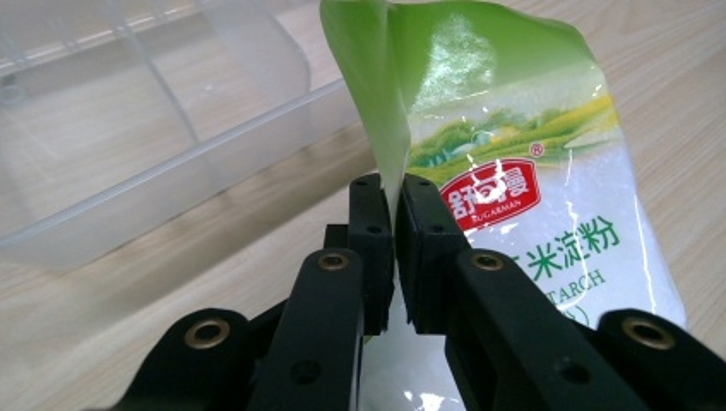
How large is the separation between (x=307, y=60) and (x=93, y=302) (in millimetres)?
173

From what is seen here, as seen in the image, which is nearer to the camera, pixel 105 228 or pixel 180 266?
pixel 105 228

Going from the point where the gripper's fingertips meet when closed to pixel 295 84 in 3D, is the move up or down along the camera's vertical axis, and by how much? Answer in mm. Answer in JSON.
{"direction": "up", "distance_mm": 75}

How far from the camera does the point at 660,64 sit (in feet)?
0.92

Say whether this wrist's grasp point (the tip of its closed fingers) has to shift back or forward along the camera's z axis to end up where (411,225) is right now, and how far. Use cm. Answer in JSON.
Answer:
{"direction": "back", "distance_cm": 2.5}

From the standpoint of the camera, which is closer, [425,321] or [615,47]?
[425,321]

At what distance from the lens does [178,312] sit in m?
0.16

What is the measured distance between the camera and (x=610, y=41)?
0.28 meters

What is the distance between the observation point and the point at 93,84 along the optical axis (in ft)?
0.67

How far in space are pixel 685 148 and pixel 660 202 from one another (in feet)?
0.18

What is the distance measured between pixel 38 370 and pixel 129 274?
4.6 centimetres

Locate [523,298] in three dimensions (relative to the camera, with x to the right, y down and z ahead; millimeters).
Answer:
(28, 16, 65)

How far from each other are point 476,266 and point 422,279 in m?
0.01

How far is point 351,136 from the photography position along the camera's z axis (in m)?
0.21

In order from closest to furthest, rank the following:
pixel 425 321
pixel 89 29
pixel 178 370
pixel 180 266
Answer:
1. pixel 178 370
2. pixel 425 321
3. pixel 180 266
4. pixel 89 29

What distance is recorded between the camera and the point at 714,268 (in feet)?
0.68

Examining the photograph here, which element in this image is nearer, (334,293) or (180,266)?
(334,293)

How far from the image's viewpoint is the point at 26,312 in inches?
6.05

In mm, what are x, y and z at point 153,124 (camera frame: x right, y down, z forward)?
(-113, -44, 199)

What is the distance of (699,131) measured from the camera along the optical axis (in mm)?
254

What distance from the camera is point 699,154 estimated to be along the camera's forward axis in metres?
0.24

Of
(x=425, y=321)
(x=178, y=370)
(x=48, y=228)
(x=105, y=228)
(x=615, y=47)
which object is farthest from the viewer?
(x=615, y=47)

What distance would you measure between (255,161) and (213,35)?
0.11m

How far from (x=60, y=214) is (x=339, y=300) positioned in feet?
0.37

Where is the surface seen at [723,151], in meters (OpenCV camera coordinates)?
(0.243, -0.037, 0.249)

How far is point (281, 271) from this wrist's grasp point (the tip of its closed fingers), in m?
0.09

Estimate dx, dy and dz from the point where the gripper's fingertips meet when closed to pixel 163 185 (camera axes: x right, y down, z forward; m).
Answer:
(-0.088, -0.010, 0.033)
